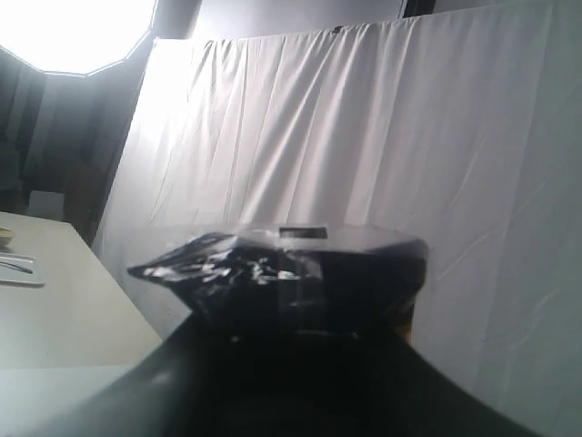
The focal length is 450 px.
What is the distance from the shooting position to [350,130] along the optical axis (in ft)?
3.296

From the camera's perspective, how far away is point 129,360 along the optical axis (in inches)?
45.68

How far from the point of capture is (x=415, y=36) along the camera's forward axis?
0.919 m

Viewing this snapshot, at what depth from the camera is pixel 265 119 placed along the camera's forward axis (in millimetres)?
1289

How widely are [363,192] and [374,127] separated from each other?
0.468ft

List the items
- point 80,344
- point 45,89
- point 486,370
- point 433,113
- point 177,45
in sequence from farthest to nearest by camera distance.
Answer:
point 45,89 → point 177,45 → point 80,344 → point 433,113 → point 486,370

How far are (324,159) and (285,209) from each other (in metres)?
0.178

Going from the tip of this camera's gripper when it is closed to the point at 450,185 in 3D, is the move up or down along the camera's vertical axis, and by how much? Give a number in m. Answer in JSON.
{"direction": "up", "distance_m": 0.057}

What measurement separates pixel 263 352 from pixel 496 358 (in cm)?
65.3

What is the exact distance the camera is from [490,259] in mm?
675

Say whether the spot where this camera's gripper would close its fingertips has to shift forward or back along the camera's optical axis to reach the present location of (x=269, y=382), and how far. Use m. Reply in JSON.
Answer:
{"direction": "back", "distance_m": 0.047}

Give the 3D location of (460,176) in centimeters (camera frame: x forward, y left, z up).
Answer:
(75.5, -28.6, 4.0)

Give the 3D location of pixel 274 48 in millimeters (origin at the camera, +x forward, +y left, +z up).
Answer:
(1377, 47, 462)

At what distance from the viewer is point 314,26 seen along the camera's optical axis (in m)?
1.555

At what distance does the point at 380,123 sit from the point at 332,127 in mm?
136

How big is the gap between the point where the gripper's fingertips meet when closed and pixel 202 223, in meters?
1.371

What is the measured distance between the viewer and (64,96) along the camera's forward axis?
277.5cm

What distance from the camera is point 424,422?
0.061 m

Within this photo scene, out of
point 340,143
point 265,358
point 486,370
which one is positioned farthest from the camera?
point 340,143

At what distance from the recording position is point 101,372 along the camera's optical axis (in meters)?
1.057

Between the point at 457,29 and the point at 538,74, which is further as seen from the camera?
the point at 457,29

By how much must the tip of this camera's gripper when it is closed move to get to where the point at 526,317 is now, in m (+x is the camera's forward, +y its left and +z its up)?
(0.495, -0.322, -0.128)

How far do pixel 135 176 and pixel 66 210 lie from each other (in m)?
0.929

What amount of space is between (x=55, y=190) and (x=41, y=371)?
6.680ft

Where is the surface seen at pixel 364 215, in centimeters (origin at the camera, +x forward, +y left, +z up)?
(91.0, -15.2, -3.1)

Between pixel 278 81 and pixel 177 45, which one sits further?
pixel 177 45
